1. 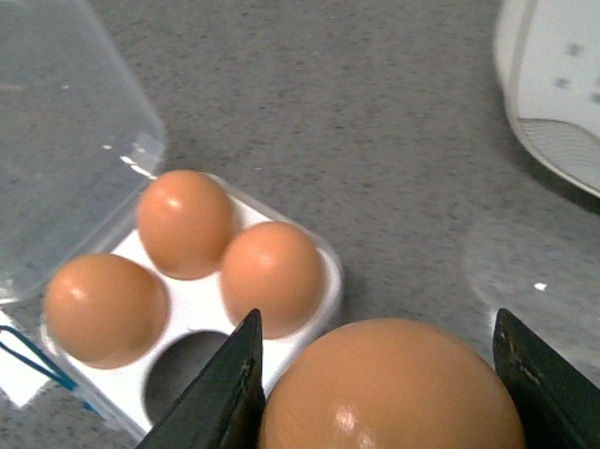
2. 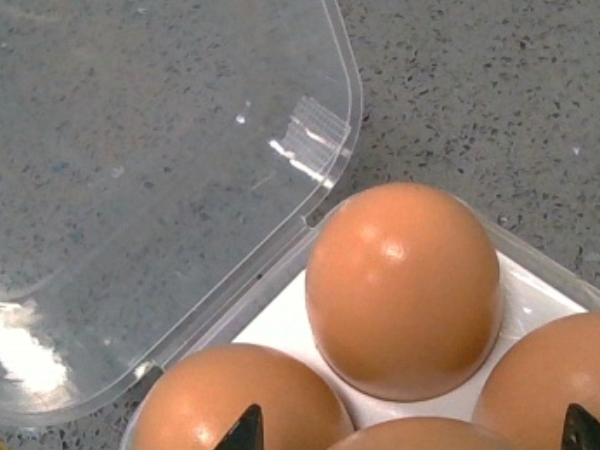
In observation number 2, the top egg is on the right.
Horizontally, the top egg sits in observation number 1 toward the left.
